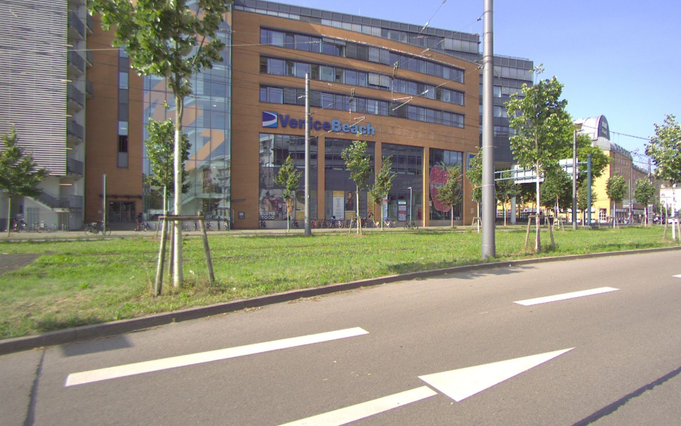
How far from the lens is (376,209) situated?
158 ft

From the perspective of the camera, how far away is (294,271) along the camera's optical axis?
8097 mm

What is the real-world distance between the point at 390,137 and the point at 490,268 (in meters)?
41.4

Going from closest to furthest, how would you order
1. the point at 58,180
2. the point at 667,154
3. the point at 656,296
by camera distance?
the point at 656,296, the point at 667,154, the point at 58,180

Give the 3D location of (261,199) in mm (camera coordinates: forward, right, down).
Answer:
(43432, -8879, -1469)

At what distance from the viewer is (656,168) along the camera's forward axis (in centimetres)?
1867

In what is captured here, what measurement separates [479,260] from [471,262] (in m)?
0.29

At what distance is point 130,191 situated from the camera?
1555 inches

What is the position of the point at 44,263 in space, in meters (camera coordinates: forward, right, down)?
(10.60, -8.03, 1.31)

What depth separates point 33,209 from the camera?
3411 centimetres

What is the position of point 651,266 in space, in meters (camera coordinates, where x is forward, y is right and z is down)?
(9.61, 8.05, 1.34)

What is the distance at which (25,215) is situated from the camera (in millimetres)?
33985

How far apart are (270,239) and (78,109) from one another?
95.6 feet

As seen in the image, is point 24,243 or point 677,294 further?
point 24,243

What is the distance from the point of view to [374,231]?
23.8 metres

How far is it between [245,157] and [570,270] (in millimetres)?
38023

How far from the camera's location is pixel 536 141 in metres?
13.6

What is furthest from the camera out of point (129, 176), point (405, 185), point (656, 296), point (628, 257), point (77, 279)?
point (405, 185)

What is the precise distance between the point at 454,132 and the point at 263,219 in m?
30.0

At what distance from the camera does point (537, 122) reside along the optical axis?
41.0 ft

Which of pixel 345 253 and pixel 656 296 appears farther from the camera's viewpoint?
pixel 345 253

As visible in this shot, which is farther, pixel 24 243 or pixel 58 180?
pixel 58 180

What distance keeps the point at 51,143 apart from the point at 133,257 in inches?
1209
